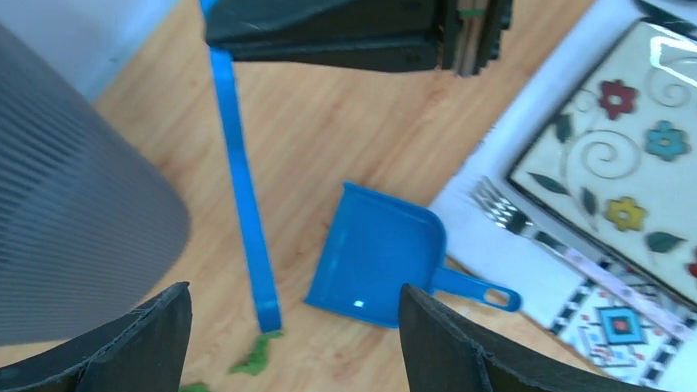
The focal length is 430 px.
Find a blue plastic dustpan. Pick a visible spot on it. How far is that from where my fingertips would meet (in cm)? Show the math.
Where the fingertips would meet: pixel (293, 293), depth ≈ 14.9 cm
Blue plastic dustpan: pixel (385, 243), depth ≈ 42.5 cm
Ahead = object depth - fingertip depth = 42.5 - 14.9 = 27.6 cm
Right of the fingertips ≈ 8.8 cm
Down from the fingertips ≈ -1.7 cm
Total distance = sqrt(ahead^2 + right^2 + down^2) = sqrt(27.6^2 + 8.8^2 + (-1.7)^2) = 29.0 cm
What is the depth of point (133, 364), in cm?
9.6
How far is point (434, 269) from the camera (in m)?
0.400
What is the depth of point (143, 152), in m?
0.506
